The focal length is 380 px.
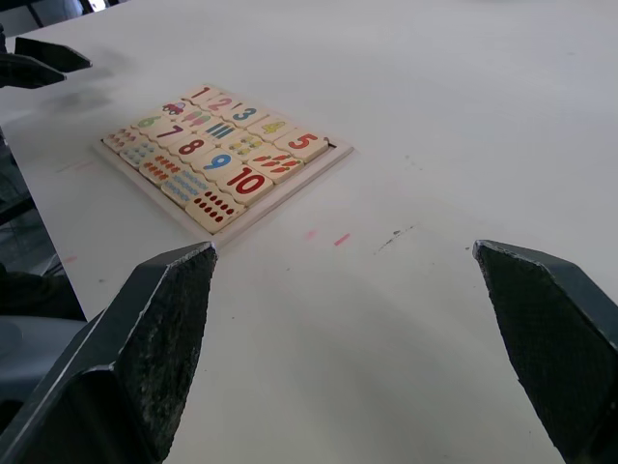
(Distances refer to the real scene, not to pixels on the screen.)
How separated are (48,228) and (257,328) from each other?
18.6 cm

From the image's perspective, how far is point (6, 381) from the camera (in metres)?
0.34

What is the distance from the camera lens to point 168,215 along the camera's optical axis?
9.96 inches

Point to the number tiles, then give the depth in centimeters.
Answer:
(248, 116), 31.9 centimeters

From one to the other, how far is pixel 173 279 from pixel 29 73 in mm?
405

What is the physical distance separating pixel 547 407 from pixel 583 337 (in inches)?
0.78

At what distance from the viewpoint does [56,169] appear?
0.32 metres

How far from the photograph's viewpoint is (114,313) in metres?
0.06

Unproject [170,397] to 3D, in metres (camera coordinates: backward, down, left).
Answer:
(-0.070, 0.032, 0.026)

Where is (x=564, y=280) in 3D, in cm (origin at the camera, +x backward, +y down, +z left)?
(-7.0, 1.0, -4.8)

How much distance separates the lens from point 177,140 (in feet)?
1.02

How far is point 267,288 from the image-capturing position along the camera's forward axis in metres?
0.20

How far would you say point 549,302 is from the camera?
0.07 meters

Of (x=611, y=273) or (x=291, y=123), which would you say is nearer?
(x=611, y=273)

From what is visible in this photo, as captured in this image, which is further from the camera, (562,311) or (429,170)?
(429,170)

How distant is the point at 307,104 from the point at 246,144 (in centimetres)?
7.4

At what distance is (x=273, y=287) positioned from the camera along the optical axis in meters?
0.20

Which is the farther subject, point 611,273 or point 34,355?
point 34,355
